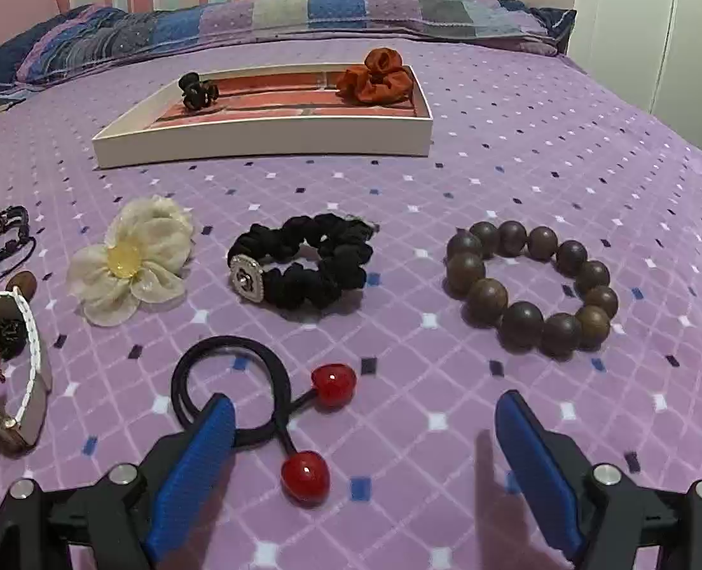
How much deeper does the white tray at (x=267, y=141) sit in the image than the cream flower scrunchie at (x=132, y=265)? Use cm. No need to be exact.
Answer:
About 14cm.
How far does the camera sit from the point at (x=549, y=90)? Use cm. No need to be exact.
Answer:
About 56cm.
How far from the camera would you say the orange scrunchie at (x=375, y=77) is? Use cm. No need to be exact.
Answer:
About 43cm.
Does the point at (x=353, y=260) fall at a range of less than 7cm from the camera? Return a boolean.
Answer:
False
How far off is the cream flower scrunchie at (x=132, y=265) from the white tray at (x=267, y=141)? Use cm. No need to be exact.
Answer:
About 18cm.
